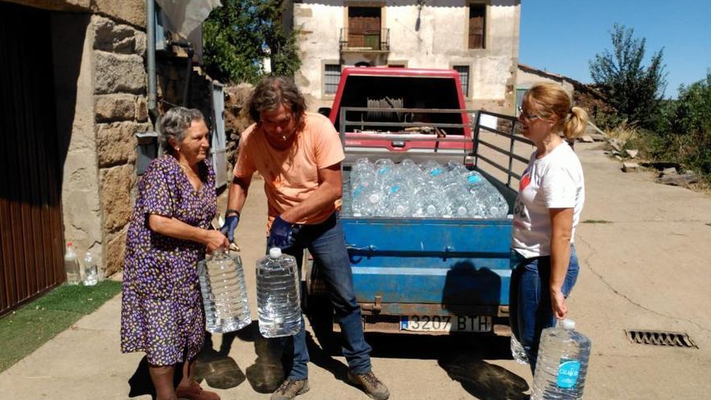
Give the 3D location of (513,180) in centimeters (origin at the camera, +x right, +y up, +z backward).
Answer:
(265, 32, -968)

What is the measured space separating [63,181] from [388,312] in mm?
3311

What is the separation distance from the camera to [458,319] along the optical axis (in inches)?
150

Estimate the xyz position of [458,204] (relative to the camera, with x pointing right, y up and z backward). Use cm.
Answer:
(77, -3, -431)

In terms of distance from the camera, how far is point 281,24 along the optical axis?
877 inches

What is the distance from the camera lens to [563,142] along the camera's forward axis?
281 cm

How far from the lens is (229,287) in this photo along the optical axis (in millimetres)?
3277

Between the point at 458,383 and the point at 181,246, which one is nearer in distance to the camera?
the point at 181,246

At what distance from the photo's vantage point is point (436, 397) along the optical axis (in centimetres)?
360

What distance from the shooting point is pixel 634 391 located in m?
3.75

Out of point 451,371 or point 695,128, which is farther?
point 695,128

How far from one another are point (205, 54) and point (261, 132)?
11548 millimetres

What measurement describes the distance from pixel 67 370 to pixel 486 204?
3.14m

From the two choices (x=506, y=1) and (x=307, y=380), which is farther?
(x=506, y=1)

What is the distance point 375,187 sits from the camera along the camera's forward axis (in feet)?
15.0

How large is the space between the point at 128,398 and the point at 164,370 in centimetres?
69

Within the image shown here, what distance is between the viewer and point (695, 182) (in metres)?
11.7

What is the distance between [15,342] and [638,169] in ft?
44.6

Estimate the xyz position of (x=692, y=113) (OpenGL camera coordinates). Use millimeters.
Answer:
(8337, 2142, -14291)

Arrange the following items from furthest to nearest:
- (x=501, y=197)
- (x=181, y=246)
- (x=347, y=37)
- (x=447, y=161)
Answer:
(x=347, y=37), (x=447, y=161), (x=501, y=197), (x=181, y=246)

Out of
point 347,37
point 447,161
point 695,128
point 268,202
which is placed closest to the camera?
point 268,202

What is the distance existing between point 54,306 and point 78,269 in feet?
1.93

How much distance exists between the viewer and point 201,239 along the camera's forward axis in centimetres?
287
